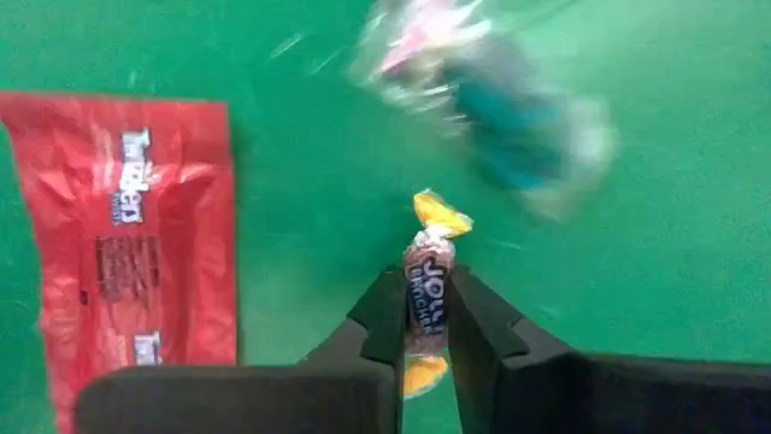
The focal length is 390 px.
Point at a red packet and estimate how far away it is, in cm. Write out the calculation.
Location: (124, 169)
Edges: (41, 262), (233, 227)
Size in pixels = sqrt((233 - 41)**2 + (262 - 227)**2) = 195 px
Actual size ~ 5.7 cm
Distance from the camera = focal length * actual size / size in pixels = 390 * 5.7 / 195 = 11.4 cm
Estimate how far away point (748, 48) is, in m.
0.120
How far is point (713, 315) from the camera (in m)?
0.138
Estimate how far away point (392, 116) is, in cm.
11.4
